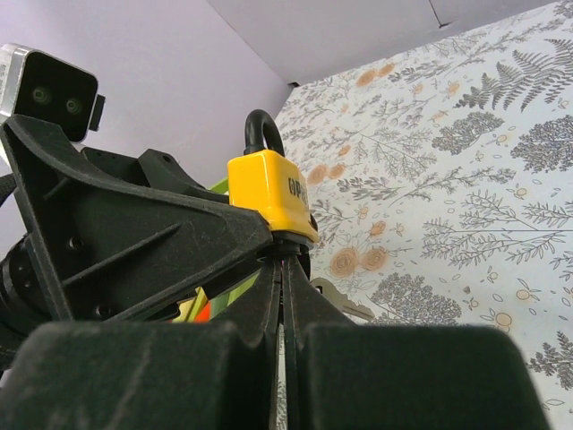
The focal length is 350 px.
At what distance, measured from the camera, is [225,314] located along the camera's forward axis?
0.281 feet

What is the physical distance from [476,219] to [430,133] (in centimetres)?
14.6

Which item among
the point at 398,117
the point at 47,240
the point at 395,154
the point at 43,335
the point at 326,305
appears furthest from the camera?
the point at 398,117

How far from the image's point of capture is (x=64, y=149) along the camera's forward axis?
14.9cm

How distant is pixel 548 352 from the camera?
0.239 m

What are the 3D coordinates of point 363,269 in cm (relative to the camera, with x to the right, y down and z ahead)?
(8.4, 5.5, 38.9)

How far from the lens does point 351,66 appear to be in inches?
26.81

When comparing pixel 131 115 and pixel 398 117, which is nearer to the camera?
pixel 398 117

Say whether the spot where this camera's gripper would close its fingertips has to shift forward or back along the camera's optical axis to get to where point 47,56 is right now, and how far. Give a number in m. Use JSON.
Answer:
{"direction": "forward", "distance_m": 0.031}

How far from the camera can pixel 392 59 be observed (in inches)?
22.73

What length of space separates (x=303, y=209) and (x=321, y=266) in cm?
29.6

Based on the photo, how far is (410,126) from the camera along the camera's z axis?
460 mm

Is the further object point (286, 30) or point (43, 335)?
point (286, 30)

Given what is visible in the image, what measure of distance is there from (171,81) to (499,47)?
1.846ft

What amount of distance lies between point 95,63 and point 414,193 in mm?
588

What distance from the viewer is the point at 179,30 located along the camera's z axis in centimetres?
69.6

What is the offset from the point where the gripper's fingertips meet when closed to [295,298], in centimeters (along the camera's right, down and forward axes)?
(0.4, 0.3, -5.3)

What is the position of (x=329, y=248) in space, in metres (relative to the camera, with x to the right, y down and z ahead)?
(0.053, 0.037, 0.444)

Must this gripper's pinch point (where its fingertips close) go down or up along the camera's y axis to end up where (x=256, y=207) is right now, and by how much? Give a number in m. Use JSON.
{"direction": "up", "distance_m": 0.024}

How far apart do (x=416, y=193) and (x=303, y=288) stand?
325mm

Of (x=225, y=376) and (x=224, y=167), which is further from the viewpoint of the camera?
(x=224, y=167)

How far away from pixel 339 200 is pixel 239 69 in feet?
1.520

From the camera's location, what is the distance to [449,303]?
0.303 meters

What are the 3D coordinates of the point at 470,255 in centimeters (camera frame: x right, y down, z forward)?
(16.4, 3.3, 31.3)

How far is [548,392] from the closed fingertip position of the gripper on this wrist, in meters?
0.212

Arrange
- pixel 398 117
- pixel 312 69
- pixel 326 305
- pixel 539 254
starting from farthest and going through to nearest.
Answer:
1. pixel 312 69
2. pixel 398 117
3. pixel 539 254
4. pixel 326 305

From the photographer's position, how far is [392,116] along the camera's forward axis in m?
0.497
